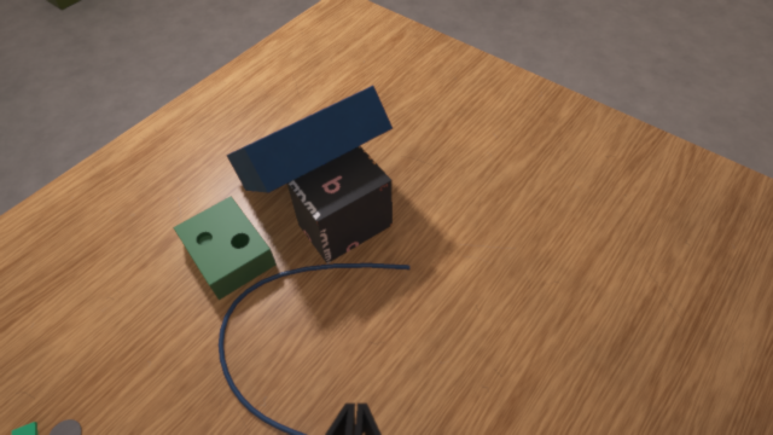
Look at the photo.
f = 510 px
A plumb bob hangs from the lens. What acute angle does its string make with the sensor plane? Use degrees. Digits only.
55
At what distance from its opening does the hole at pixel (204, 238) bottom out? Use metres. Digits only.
0.006
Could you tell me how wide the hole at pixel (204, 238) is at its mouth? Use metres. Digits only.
0.012
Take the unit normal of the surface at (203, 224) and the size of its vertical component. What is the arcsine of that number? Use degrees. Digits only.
90
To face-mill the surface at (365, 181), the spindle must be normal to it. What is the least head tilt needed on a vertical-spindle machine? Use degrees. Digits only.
0
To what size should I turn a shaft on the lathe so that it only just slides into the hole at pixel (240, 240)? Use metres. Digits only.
0.014
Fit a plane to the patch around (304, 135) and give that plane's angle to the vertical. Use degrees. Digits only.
45
